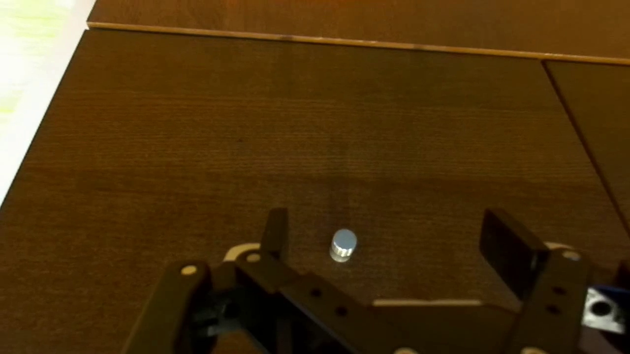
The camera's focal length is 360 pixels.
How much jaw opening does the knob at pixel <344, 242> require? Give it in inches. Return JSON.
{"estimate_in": 0.5}
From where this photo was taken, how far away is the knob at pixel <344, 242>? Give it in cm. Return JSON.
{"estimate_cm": 18.2}
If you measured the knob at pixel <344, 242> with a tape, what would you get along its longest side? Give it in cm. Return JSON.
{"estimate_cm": 1.9}
